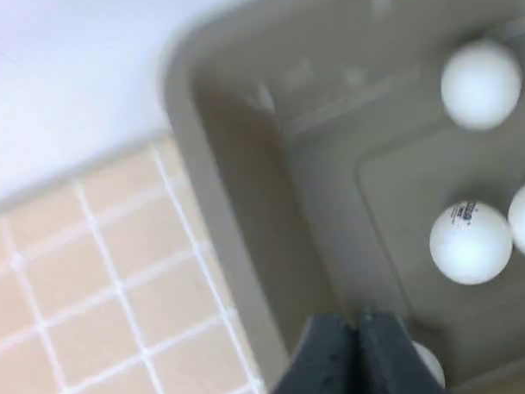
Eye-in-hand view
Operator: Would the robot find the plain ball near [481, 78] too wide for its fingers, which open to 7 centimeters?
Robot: nope
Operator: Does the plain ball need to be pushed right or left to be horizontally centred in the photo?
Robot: left
